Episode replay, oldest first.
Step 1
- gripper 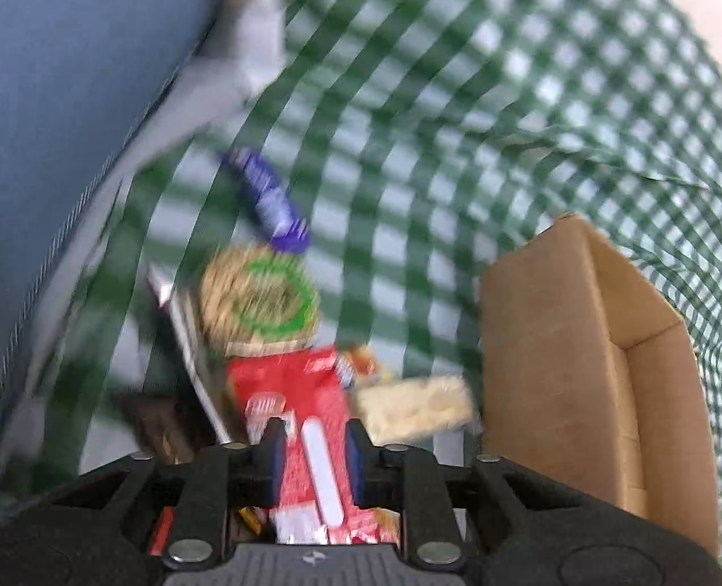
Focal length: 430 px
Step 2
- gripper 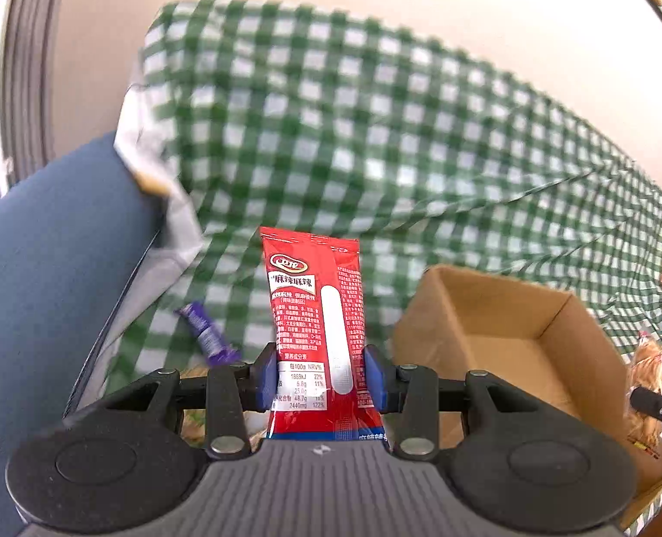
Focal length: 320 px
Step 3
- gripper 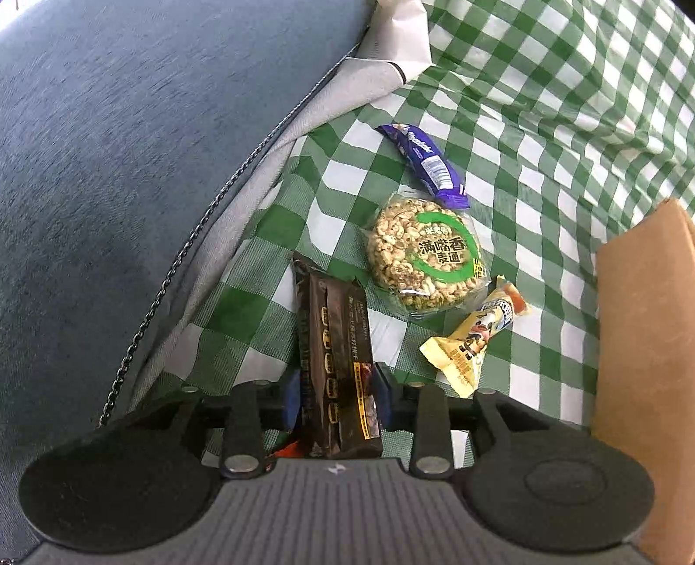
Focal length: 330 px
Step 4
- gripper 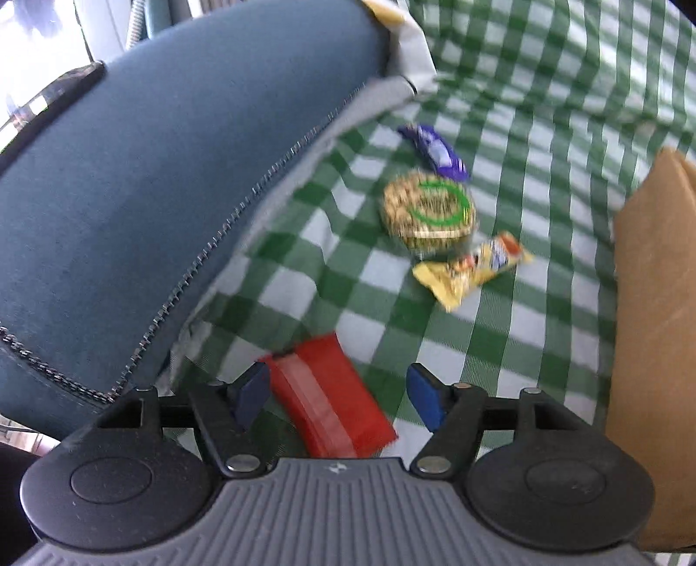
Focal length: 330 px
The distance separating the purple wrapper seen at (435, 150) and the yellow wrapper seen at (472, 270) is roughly 13.7 centimetres.
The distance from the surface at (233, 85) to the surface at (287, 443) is 22.9 centimetres.
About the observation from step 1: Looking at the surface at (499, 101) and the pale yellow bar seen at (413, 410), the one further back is the surface at (499, 101).
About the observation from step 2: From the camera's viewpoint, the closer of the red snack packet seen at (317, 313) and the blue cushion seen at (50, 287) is the red snack packet.
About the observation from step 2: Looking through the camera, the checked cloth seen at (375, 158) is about 50.7 centimetres away.
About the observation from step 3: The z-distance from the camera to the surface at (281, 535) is 4.1 centimetres.
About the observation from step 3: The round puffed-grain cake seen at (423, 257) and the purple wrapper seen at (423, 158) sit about 9.3 centimetres from each other.
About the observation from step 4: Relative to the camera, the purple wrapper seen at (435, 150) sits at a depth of 28.0 centimetres.
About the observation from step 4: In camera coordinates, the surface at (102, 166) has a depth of 13.2 centimetres.
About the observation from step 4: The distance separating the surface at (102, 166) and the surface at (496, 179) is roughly 34.5 centimetres.
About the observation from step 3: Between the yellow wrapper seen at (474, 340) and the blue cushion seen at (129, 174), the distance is 18.5 centimetres.
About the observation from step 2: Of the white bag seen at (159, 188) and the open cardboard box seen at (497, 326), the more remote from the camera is the open cardboard box.
